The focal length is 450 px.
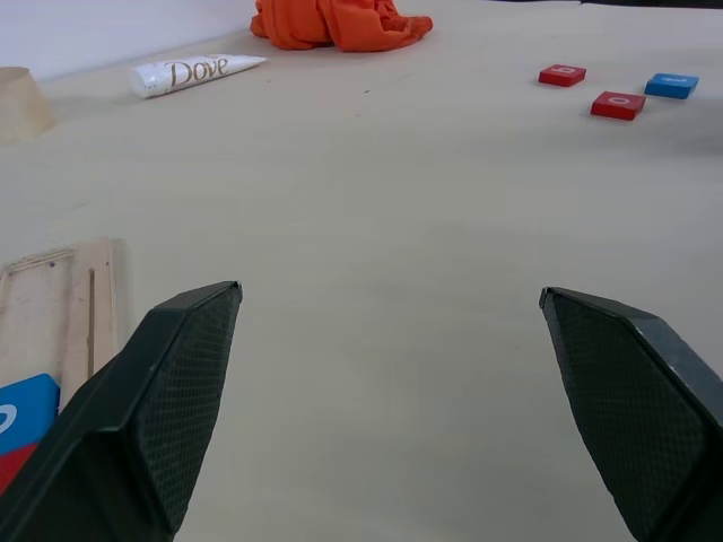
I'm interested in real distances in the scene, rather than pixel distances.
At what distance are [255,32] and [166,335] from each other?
0.65 metres

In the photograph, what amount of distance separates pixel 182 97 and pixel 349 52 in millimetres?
194

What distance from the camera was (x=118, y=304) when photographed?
18.2 centimetres

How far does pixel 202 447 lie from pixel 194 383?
0.043 ft

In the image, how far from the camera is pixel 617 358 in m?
0.07

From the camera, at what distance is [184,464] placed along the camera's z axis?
0.07 meters

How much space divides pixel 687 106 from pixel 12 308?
41.9 cm

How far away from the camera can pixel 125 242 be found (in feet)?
0.73

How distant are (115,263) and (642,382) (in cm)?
21.1

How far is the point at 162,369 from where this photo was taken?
6.2cm

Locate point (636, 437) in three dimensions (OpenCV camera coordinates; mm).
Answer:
(42, 25, 68)

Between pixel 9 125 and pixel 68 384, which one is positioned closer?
pixel 68 384

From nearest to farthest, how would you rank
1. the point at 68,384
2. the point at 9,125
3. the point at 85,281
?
the point at 68,384
the point at 85,281
the point at 9,125

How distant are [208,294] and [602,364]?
7.2 centimetres

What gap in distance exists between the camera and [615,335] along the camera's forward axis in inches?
2.91

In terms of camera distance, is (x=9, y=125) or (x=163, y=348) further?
(x=9, y=125)

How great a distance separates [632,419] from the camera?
6.9cm

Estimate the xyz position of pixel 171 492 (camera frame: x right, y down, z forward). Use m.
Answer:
(-0.028, 0.032, 0.065)

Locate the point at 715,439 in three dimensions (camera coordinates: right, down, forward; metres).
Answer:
(0.044, 0.021, 0.055)

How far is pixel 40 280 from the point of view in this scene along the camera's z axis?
0.20 meters

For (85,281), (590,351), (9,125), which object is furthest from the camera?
(9,125)

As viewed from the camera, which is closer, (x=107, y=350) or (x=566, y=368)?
(x=566, y=368)

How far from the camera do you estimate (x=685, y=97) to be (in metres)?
0.32
